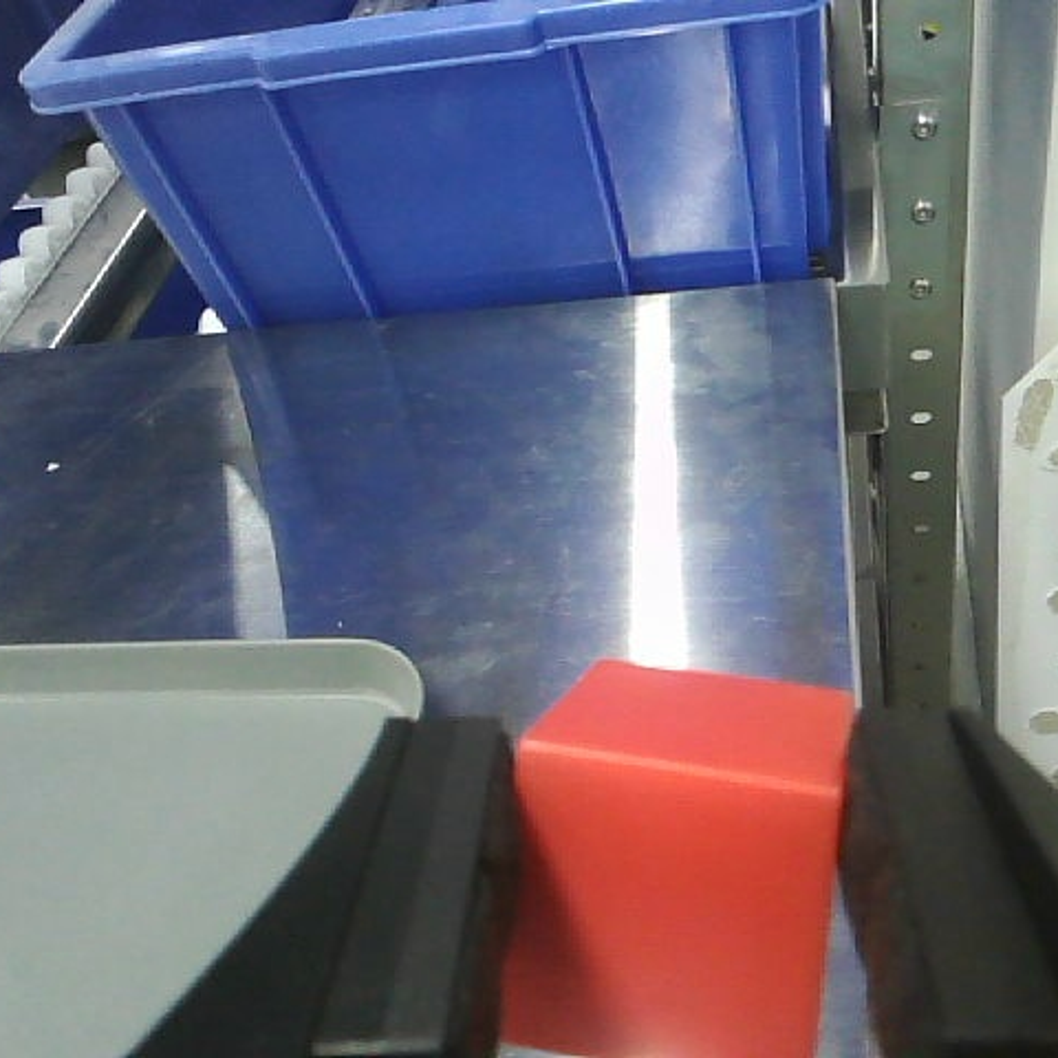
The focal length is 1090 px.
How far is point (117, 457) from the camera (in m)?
0.486
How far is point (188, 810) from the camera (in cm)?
32.4
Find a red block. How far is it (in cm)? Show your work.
Pixel: (679, 792)
Endpoints: (528, 851), (831, 884)
Span in the image = √((831 − 528)² + (884 − 851)²) = 305 px
Actual span ≈ 3.0 cm
Depth = focal length × actual span / span in the image = 1090 × 3.0 / 305 = 10.7 cm
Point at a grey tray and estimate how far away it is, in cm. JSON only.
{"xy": [155, 781], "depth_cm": 33.4}
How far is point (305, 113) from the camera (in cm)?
48.0
